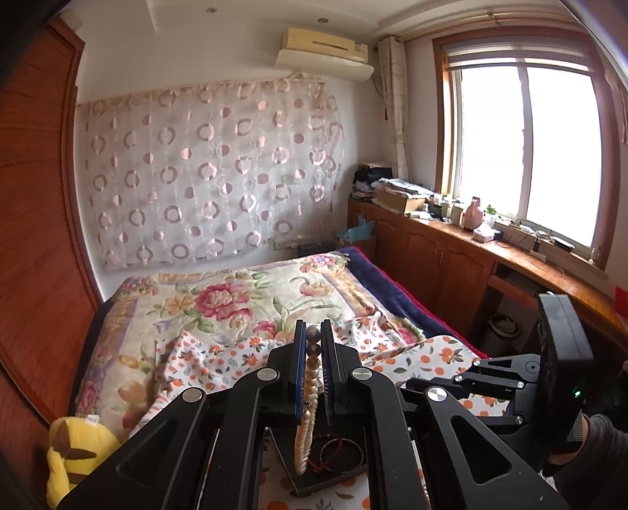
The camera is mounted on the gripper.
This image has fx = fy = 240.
- For this photo, is point <457, 256> or point <366, 341> closer to the camera?
- point <366, 341>
- Does the camera see point <484, 179> at a greater distance than point <325, 245>? Answer yes or no.
- no
- How far is point <440, 185> to point <196, 275>?
- 1.93 metres
- Okay, how far behind point <196, 275> does point <362, 133> sit?
- 0.79 metres
